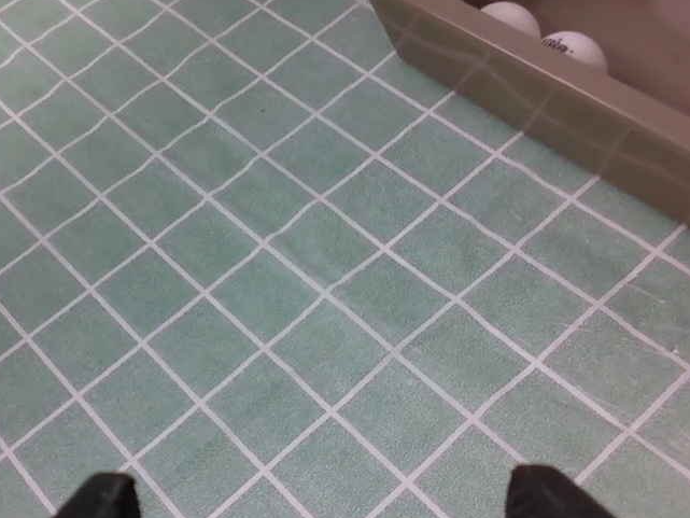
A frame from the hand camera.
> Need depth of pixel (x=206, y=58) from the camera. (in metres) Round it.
Roughly 0.59 m from the viewpoint.
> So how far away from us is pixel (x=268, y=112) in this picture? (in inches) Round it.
22 in.
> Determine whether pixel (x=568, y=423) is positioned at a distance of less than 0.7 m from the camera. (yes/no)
Yes.
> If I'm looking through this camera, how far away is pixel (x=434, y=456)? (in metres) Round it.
0.41 m from the camera.
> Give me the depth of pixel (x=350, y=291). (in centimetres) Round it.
It's about 47 cm away.
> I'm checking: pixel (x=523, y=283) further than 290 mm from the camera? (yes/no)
Yes.
